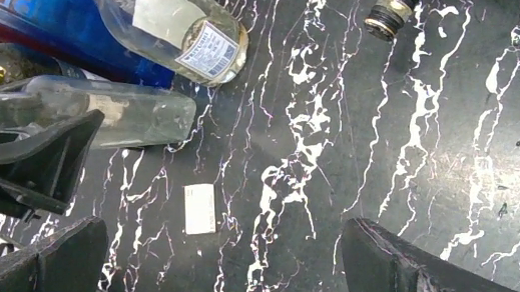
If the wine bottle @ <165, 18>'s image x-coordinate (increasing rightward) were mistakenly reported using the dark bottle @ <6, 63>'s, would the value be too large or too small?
too small
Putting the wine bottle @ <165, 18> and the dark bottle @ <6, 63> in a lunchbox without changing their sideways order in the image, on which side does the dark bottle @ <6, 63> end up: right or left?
left
